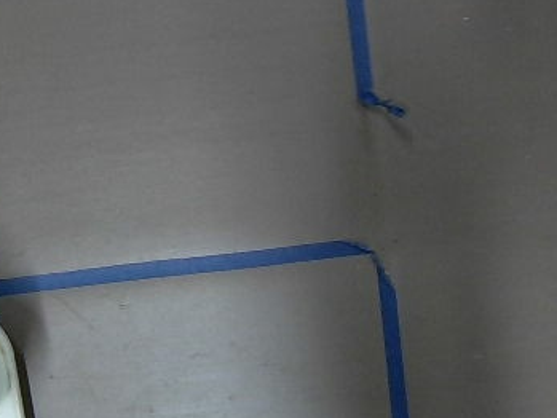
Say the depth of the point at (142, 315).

43.3 centimeters

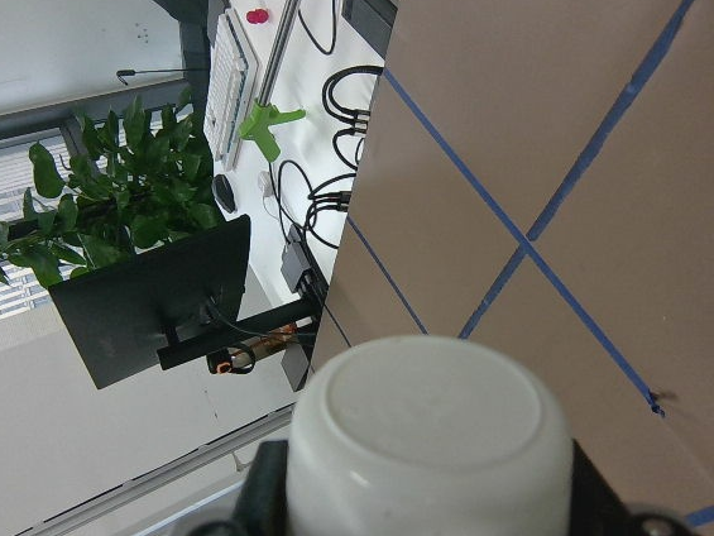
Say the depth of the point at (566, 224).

44.6 centimeters

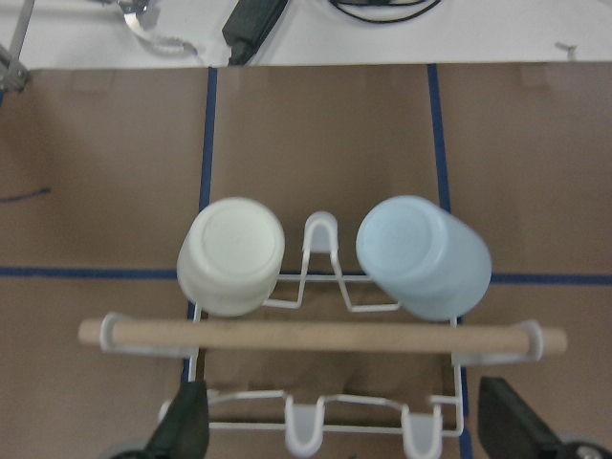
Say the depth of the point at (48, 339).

40.7 centimeters

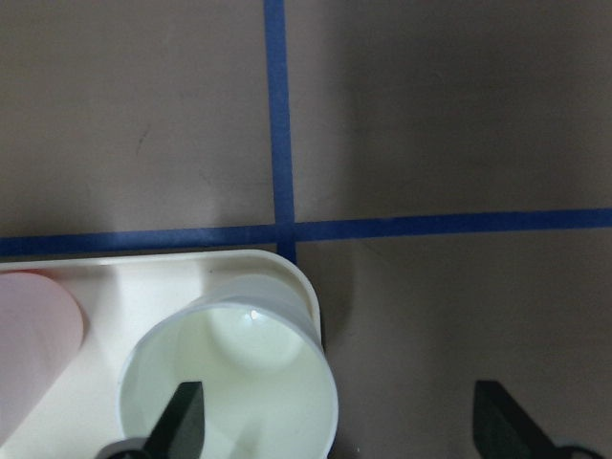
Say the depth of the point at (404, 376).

22.6 centimeters

